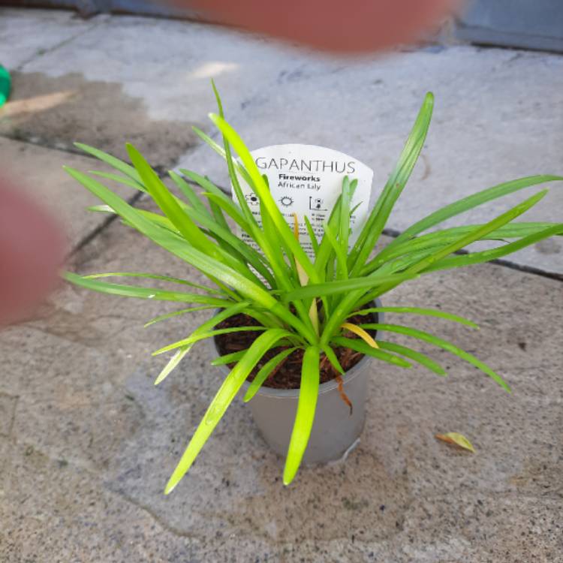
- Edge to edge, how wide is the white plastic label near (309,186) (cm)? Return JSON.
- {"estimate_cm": 9.9}
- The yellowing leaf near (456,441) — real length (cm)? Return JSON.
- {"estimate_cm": 3.6}
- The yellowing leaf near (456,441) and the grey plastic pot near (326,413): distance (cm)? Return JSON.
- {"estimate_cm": 13.2}
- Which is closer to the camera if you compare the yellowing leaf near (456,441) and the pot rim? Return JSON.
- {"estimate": "pot rim"}
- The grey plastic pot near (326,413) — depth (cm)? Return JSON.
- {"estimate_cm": 66.6}
